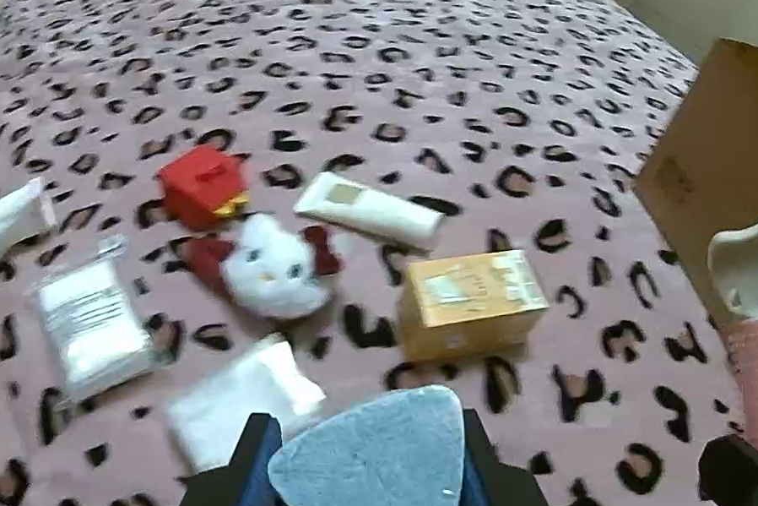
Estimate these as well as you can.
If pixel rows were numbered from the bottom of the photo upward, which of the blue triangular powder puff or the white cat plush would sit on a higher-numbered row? the white cat plush
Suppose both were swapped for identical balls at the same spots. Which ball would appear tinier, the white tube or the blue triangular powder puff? the white tube
